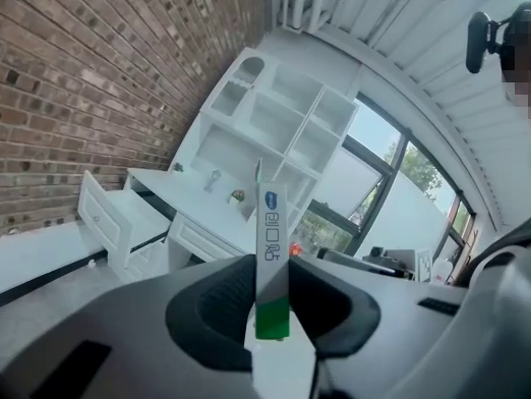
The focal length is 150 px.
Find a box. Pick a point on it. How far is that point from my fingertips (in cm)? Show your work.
Where the fingertips would meet: at (278, 252), depth ≈ 11.0 cm
Box: at (269, 253), depth ≈ 9.5 cm
Ahead = object depth − fingertip depth = 9.5 − 11.0 = -1.5 cm
Right of the fingertips ≈ -0.7 cm
Down from the fingertips ≈ -0.6 cm
Straight-line distance = √(ahead² + right² + down²) = √((-1.5)² + (-0.7)² + (-0.6)²) = 1.8 cm
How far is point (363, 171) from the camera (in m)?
1.624
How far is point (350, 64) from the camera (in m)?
1.305
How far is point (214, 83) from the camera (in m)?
1.127
